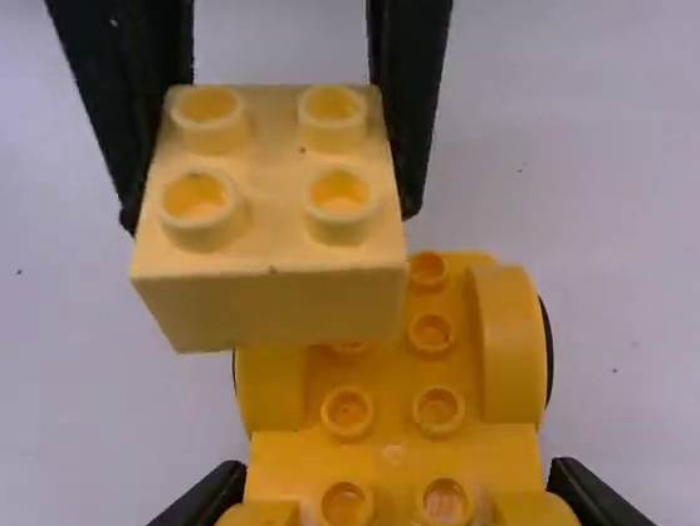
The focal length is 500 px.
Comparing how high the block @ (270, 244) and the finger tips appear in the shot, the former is higher.
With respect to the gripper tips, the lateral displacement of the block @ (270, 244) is 1.6cm left.
